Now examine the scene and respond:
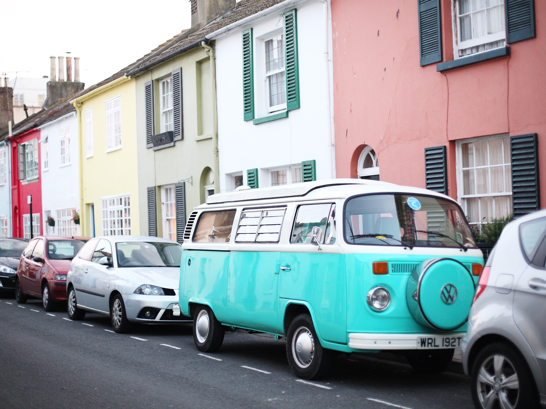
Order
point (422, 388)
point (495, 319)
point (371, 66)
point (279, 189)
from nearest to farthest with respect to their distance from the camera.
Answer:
point (495, 319), point (422, 388), point (279, 189), point (371, 66)

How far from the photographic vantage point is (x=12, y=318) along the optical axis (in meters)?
14.7

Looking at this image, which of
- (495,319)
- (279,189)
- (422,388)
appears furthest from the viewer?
(279,189)

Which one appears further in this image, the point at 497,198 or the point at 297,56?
the point at 297,56

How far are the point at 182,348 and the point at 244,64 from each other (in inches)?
360

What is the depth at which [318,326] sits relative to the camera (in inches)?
302

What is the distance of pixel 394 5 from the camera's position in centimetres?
1331

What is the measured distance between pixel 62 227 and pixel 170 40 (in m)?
10.9

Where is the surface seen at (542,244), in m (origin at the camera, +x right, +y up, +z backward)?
(2.08, -0.31, -5.49)

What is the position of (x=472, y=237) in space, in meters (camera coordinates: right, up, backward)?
(2.28, -0.38, -8.16)

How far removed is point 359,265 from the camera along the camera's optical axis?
286 inches

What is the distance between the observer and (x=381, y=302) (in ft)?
23.8

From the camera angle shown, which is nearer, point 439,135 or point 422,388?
point 422,388

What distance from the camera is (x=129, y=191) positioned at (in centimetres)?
2472

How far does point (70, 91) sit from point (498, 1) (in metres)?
34.0

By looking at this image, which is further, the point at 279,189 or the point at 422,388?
the point at 279,189

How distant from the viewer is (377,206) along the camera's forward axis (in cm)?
774

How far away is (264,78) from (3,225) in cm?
2868

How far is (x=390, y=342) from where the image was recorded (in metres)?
7.14

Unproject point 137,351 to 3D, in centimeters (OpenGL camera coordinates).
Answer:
(-198, -215, -1034)

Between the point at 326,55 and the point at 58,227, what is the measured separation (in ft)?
67.9

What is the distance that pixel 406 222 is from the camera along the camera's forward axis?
771 centimetres

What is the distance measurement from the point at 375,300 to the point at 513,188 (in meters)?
4.83
